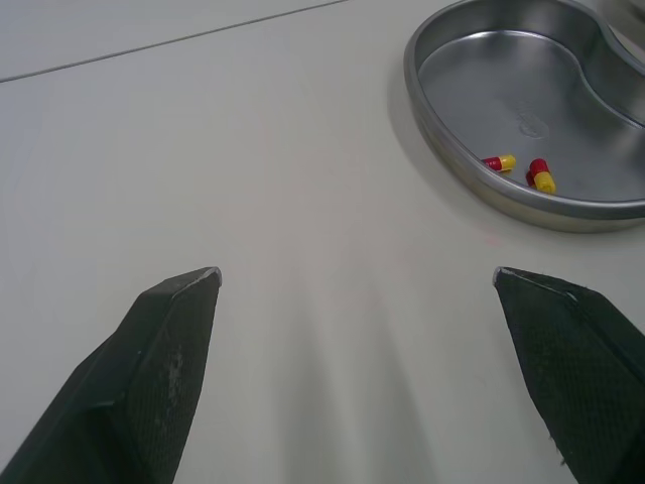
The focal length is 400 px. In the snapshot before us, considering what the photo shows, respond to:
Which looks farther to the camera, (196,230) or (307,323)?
(196,230)

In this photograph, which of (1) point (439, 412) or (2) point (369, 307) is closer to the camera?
(1) point (439, 412)

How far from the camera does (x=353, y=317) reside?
161 millimetres

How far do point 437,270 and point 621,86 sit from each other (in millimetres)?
141

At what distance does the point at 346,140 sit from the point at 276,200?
5.3cm

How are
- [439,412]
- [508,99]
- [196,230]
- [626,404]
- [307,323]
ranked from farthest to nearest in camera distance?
[508,99] > [196,230] > [307,323] > [439,412] > [626,404]

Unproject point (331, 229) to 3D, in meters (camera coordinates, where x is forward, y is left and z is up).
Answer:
(0.186, -0.002, 0.007)

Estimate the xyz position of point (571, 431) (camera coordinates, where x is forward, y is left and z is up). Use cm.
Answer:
(7.1, -4.4, -3.3)

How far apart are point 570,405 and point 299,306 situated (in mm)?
110

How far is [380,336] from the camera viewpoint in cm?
15.6

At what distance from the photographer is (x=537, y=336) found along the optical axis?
8.3 centimetres

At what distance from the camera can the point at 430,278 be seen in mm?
166

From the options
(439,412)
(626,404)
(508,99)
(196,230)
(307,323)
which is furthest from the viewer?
(508,99)

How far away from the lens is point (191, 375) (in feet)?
0.261

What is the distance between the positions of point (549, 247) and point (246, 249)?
133 mm

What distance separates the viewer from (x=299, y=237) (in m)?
0.186

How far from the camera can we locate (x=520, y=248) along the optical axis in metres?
0.169

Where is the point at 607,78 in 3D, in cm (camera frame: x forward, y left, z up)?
(20.7, -14.8, 8.8)

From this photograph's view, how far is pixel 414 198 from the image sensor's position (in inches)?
7.52

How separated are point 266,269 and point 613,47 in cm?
20.8

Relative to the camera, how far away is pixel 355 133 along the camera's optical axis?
22.1 centimetres

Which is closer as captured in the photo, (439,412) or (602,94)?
(439,412)

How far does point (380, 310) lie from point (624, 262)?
101 mm
